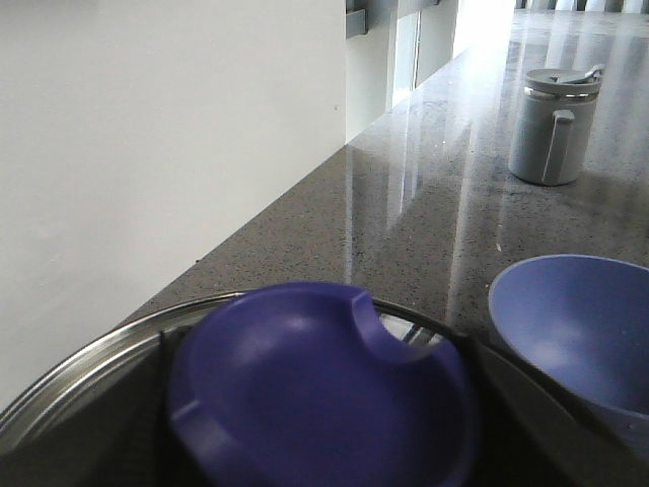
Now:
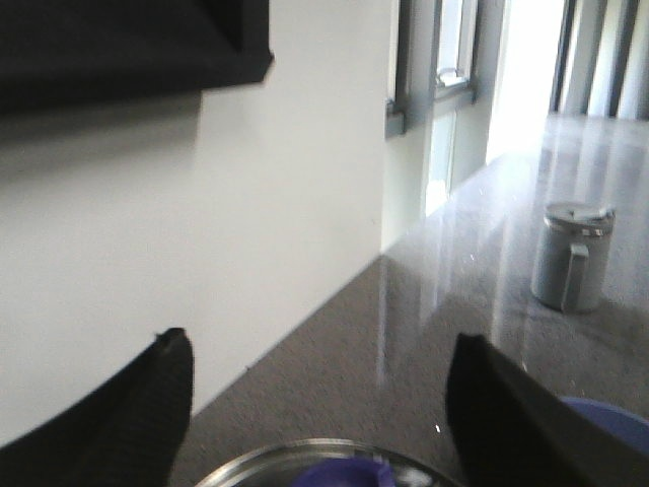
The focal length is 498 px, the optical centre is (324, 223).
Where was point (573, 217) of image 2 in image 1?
[556, 82]
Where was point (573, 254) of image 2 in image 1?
[557, 119]
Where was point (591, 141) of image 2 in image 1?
[560, 32]
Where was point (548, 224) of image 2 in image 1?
[528, 92]
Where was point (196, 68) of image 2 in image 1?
out of view
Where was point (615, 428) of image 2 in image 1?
[611, 284]
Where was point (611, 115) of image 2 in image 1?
[580, 9]
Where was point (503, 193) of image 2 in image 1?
[473, 81]
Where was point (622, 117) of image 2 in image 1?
[590, 10]
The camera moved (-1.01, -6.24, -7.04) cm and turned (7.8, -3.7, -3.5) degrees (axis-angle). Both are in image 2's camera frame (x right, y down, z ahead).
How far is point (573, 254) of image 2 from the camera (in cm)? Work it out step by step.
In image 1: (557, 119)
Lens distortion: small
Corrected for the turn = (557, 119) rotated by (-7.8, 3.7, 3.5) degrees = (597, 201)
Parallax in y = 201 - 254 = -53 px
Pixels from centre = 201 - 223 = -22 px
Depth = (focal length * move down - pixels from centre * move ahead) / parallax = (498 * (-6.24) - (-22) * (-7.04)) / (-53) = (-3107.52 - 154.88) / (-53) = -3262.4 / (-53) = 61.6 cm
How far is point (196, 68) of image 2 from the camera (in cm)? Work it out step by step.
In image 1: out of view, so can't triangulate
Depth ~ 32.6 cm
